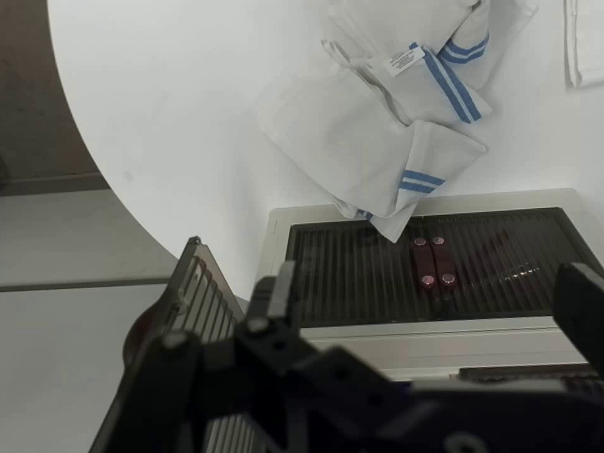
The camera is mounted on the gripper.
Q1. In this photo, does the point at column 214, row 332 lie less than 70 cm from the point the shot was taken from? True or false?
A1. true

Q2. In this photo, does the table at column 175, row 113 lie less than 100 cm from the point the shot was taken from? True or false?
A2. true

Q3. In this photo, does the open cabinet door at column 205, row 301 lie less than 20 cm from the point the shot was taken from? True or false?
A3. false

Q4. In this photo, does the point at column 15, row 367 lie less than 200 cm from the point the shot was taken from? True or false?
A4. true

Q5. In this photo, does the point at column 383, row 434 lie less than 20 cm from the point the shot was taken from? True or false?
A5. true

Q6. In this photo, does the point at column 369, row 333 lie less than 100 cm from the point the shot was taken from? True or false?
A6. true

